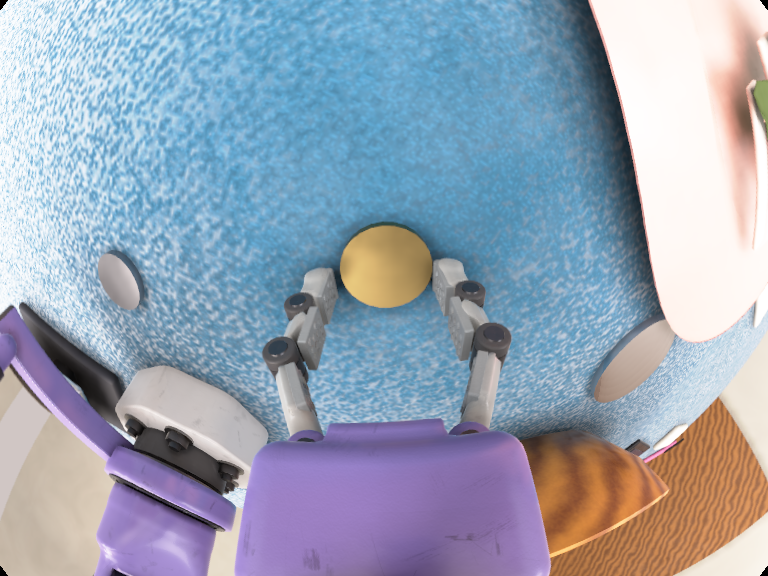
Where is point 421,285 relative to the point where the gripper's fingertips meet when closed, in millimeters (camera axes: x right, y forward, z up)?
(18, 9, 3)

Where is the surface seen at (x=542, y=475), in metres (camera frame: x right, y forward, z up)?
(0.132, 0.176, -0.156)

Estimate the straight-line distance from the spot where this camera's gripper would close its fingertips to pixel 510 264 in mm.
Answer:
69

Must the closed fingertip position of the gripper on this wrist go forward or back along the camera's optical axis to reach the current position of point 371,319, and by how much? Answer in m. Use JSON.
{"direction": "forward", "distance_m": 0.027}

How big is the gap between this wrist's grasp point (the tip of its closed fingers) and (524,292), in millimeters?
83

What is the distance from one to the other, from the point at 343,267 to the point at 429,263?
0.041 m

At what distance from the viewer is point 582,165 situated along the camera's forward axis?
11.1 cm

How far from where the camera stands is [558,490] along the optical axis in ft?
0.503

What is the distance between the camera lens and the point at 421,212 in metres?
0.126

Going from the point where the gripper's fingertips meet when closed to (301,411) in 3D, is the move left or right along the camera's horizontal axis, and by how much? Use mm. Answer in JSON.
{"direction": "left", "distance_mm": 25}

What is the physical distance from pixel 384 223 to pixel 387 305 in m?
0.043

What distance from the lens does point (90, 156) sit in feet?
0.303

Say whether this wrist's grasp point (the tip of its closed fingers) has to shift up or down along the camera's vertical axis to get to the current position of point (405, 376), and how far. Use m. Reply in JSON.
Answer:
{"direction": "down", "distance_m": 0.058}

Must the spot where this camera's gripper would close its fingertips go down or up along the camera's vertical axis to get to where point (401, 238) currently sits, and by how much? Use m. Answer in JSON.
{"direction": "up", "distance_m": 0.023}

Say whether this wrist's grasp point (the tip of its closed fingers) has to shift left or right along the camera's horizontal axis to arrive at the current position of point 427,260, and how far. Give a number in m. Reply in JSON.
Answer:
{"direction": "right", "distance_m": 0.020}

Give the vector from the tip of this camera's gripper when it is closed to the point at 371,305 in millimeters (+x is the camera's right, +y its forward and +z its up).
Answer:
(-7, 15, -8)

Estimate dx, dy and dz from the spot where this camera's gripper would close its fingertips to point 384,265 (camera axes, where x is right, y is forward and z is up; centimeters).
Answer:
(0.0, 0.3, 1.2)

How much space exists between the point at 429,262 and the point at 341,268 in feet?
0.136

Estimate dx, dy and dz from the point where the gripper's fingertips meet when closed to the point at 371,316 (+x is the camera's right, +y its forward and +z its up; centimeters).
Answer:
(-0.7, 2.6, -1.4)

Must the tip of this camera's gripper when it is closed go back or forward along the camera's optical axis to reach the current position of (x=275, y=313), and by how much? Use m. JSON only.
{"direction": "forward", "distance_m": 0.024}
